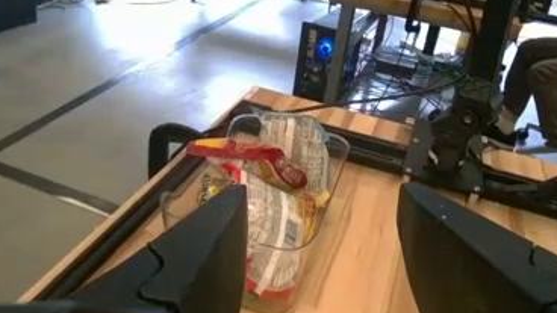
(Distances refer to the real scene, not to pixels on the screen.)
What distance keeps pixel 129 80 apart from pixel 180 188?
2436 mm

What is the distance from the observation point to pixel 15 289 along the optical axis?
5.232ft

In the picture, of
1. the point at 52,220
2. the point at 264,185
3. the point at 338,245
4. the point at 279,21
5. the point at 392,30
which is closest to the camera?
the point at 264,185

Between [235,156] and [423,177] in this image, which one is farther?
[423,177]

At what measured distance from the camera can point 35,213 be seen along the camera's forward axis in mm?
1903

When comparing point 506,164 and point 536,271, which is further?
point 506,164

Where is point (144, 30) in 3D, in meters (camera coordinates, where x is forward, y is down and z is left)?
(3.701, -0.962, 1.023)

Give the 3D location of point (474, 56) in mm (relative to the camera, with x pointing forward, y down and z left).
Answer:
(691, -144, -282)

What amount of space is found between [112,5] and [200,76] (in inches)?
62.88

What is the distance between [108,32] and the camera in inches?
141.46

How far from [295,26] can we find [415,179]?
3.51 metres

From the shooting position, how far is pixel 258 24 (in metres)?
4.07

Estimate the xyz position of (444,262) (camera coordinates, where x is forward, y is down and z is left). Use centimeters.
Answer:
(8.4, 1.8, -2.8)

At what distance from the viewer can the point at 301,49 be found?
8.970 ft

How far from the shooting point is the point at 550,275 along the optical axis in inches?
2.59

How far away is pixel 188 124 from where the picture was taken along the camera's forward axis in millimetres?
2596

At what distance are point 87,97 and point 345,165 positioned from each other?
7.433 feet

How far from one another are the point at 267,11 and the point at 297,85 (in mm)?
1860

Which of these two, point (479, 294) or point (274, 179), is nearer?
point (479, 294)

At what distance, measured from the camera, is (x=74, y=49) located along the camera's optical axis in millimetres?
3288

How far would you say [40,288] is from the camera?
52.6 centimetres

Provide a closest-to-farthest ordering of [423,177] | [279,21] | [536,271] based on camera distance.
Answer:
[536,271], [423,177], [279,21]

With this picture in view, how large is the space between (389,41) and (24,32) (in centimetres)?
254.6
